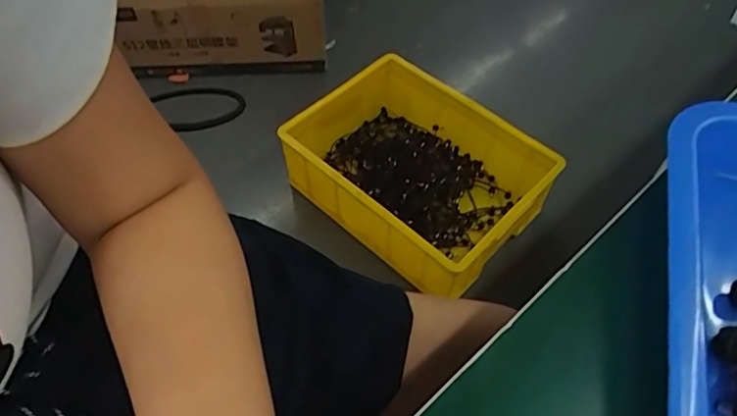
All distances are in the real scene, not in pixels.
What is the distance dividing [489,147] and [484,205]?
128mm

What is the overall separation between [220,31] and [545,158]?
32.61 inches

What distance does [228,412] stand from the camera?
7.64 inches

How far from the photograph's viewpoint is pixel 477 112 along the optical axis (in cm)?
117.5

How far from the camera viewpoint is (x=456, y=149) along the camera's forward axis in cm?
126.3

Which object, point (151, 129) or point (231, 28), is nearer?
point (151, 129)

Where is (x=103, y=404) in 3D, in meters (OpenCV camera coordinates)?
(-0.139, 0.103, 0.290)

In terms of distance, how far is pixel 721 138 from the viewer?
27.9cm

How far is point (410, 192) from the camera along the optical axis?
3.875 feet

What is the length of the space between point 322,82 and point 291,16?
0.188 metres

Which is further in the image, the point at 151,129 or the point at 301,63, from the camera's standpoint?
the point at 301,63

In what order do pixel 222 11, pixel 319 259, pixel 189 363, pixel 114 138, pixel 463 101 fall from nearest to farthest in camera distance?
pixel 189 363, pixel 114 138, pixel 319 259, pixel 463 101, pixel 222 11

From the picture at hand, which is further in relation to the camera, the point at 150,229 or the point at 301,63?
the point at 301,63

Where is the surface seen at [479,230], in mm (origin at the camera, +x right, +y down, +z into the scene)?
(233, 46, 1155)

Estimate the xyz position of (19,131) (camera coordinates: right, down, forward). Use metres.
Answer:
(-0.123, -0.027, 0.194)

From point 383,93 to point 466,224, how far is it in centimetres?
38.5

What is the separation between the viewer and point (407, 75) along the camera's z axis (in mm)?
1250

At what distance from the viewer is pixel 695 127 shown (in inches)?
10.90

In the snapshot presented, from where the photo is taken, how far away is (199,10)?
52.72 inches

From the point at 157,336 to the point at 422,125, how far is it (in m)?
1.132

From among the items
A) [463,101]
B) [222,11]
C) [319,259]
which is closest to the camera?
[319,259]

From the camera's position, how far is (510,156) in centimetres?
117.2

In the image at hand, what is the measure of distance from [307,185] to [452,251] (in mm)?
339
